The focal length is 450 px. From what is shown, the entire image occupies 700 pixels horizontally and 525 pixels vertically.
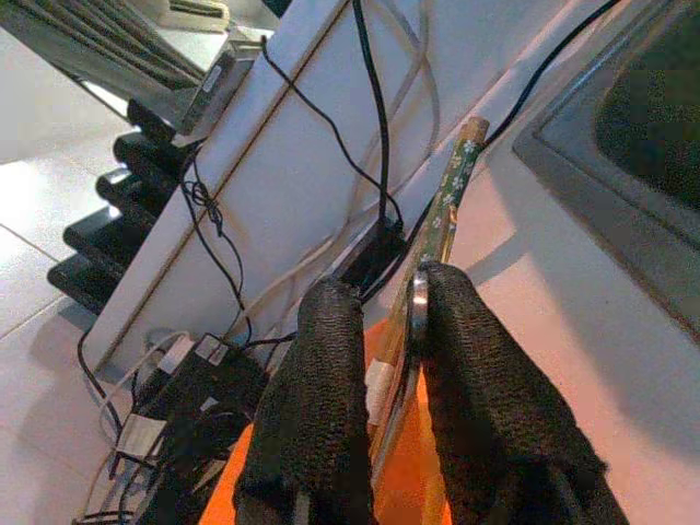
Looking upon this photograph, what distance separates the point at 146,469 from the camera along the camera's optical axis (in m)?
0.606

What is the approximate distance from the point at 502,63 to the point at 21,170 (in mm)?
898

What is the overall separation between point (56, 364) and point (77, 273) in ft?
0.444

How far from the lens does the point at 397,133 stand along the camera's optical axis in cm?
45.3

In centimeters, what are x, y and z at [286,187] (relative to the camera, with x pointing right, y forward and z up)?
(-7.5, 48.8, 8.5)

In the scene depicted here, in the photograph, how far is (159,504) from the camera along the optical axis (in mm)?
349

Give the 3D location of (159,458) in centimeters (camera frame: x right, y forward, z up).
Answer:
(-22.3, 50.0, -22.4)

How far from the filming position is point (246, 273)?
0.551m

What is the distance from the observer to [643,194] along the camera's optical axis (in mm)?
209

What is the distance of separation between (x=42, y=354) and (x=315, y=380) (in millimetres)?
735

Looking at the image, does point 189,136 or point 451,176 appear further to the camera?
point 189,136

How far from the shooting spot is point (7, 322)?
63.9 centimetres

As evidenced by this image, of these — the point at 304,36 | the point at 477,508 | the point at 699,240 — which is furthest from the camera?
the point at 304,36

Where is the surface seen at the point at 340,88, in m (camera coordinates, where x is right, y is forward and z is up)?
(-0.013, 0.429, 0.172)

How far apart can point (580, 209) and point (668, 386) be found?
129 mm

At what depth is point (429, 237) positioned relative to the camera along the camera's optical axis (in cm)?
13.3

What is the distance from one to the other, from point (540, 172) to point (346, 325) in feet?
0.924

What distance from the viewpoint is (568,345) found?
0.184 metres

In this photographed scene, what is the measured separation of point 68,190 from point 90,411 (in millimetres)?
486

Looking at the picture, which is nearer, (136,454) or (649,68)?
(649,68)

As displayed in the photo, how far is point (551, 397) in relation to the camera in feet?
0.212

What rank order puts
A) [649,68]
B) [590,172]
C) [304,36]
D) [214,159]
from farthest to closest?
[214,159] → [304,36] → [649,68] → [590,172]

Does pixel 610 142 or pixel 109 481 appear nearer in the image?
pixel 610 142
